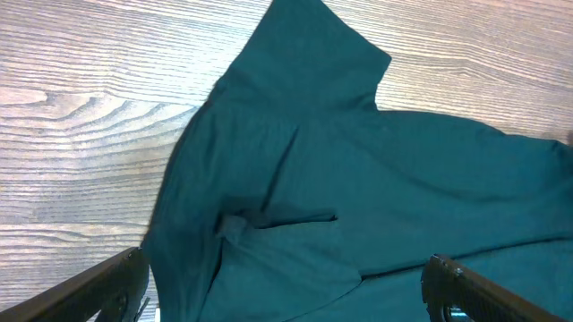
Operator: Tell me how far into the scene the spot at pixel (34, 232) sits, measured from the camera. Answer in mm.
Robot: The depth is 263 mm.
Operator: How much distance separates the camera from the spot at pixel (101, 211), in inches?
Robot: Looks like 11.0 in.
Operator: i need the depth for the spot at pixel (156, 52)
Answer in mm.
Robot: Depth: 291 mm.
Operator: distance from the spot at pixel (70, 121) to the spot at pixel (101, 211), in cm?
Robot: 9.0 cm
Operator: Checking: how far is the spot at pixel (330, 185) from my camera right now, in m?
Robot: It's roughly 0.345 m from the lens.
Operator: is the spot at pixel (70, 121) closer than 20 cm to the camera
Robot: no
